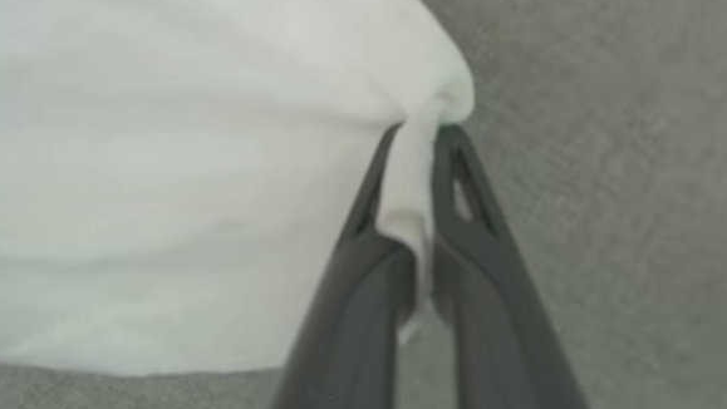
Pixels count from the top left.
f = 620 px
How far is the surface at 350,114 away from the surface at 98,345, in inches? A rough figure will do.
It's about 3 in.
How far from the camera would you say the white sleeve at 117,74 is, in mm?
Its depth is about 147 mm.
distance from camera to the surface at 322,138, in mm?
It's 147 mm away.
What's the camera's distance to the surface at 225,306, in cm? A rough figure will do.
16 cm from the camera.
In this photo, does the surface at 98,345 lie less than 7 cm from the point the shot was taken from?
No.
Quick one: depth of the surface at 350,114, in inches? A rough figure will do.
Estimated at 6 in.
